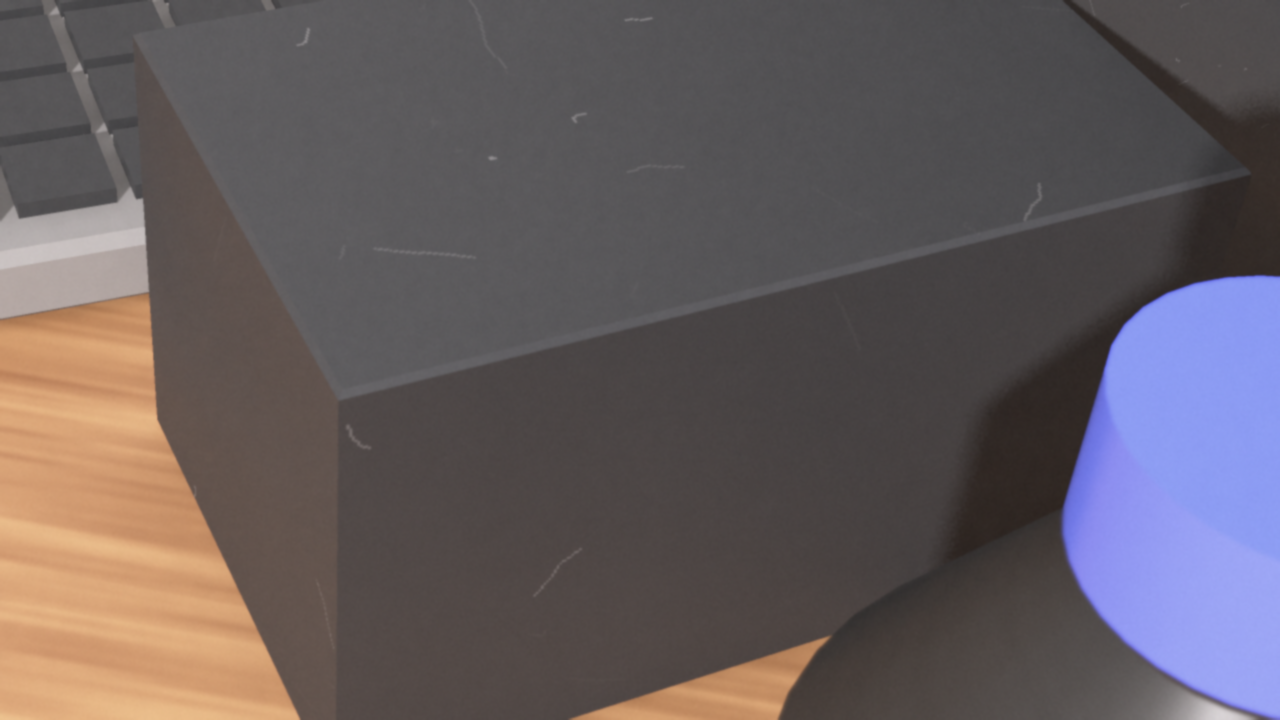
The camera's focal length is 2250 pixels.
point x=341, y=533 rearward offset from point x=1003, y=610	104 millimeters
distance camera to the box near x=635, y=318	269 millimeters
point x=1089, y=170 camera depth	301 millimeters
est. distance point x=1089, y=170 to the box near x=635, y=318	71 millimeters
